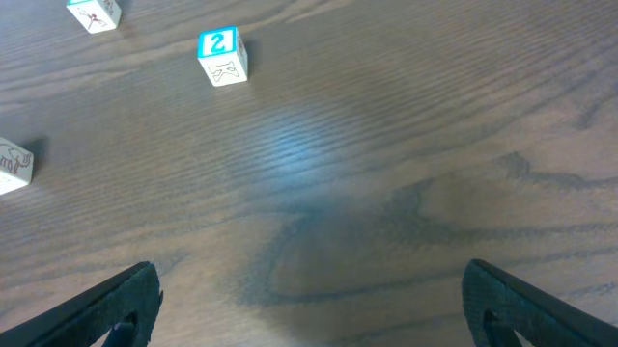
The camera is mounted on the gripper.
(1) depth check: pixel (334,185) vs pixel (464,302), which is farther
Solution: pixel (334,185)
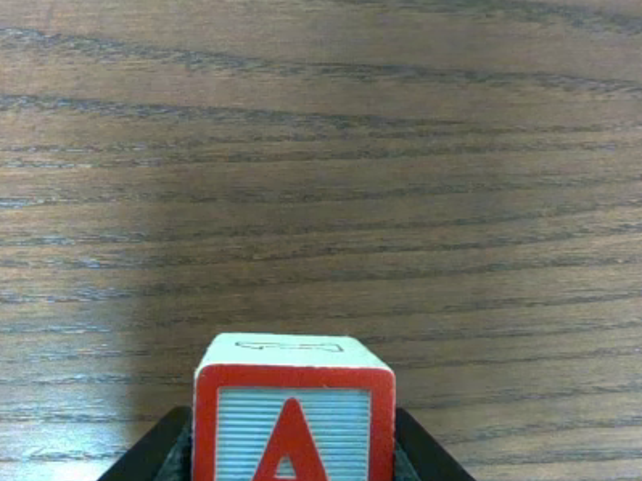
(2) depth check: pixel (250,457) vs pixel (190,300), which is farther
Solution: pixel (190,300)
